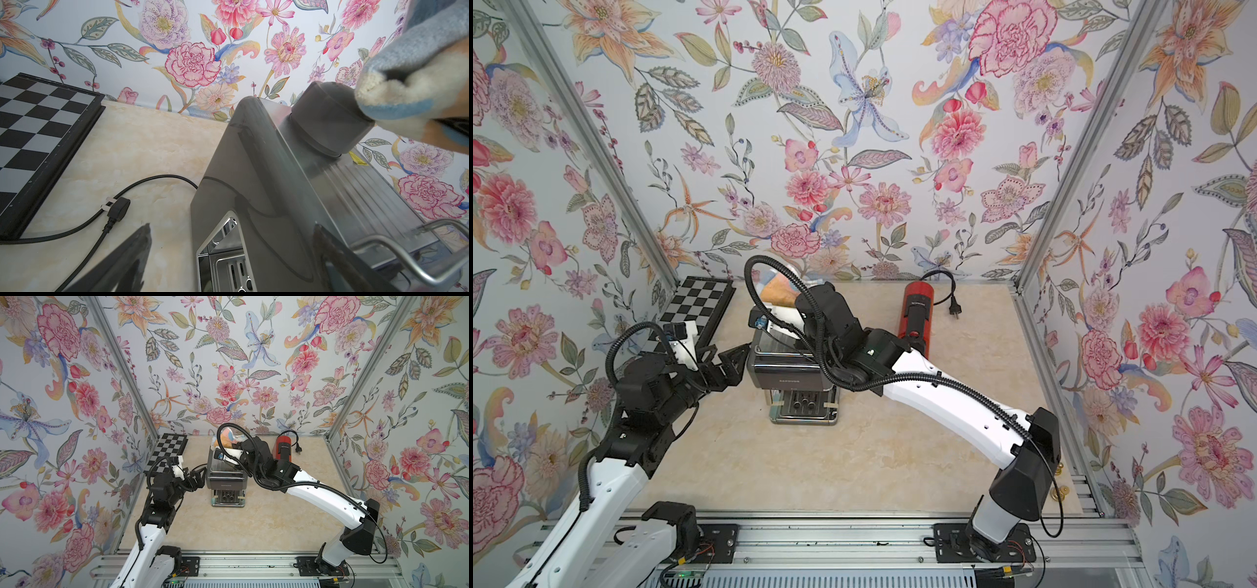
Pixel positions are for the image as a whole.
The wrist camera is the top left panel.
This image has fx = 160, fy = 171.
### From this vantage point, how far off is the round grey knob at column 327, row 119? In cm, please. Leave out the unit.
14.7

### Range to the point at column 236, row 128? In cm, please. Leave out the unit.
18.8

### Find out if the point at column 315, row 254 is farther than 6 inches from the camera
no

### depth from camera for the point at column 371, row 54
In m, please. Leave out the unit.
0.643

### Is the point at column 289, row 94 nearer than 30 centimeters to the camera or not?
no

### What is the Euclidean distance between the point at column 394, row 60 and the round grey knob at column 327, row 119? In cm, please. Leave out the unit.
6.5

